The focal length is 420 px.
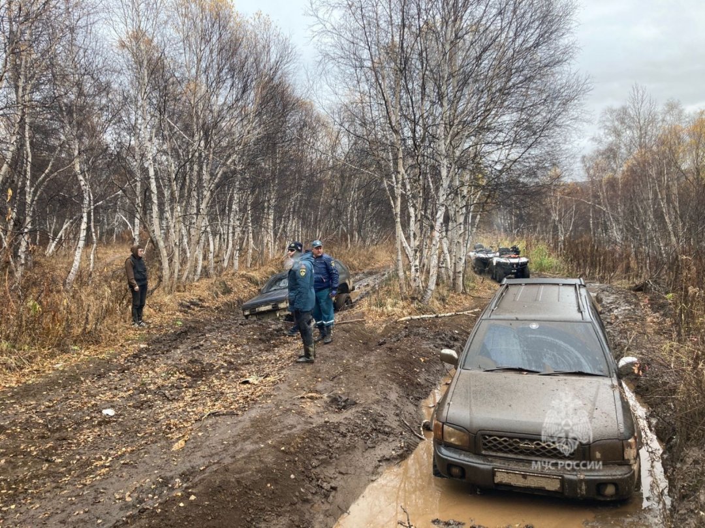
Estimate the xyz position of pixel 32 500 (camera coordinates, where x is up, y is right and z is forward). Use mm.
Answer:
(-1806, -2447, 3240)

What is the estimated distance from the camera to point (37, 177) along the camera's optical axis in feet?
51.5

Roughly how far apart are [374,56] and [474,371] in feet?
28.2

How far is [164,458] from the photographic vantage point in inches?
151

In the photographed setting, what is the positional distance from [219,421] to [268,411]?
53 cm

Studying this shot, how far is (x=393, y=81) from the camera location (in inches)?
441

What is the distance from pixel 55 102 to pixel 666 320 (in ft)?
47.4

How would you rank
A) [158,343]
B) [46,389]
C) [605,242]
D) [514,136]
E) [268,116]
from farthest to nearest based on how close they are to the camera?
[605,242], [268,116], [514,136], [158,343], [46,389]

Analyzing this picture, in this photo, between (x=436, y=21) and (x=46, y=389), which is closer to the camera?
(x=46, y=389)

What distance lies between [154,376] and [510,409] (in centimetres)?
498

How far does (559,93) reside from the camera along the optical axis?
43.0 ft

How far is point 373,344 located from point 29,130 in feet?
33.8

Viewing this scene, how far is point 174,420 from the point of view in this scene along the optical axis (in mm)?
4738

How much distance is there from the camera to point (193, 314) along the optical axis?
36.8 feet

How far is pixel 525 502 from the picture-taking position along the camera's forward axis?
3.47 metres

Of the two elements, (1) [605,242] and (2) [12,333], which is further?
(1) [605,242]

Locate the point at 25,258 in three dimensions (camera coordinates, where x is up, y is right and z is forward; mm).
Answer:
(135, -7534, 9758)

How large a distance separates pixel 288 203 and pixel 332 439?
18973 mm

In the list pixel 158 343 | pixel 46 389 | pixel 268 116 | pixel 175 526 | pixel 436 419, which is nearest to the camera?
pixel 175 526

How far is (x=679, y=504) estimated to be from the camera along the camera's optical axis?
3.24 metres

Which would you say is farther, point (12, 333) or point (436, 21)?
point (436, 21)

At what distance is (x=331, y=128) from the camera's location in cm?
2684

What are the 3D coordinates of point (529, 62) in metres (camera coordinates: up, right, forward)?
(5.35, 4.71, 11.27)
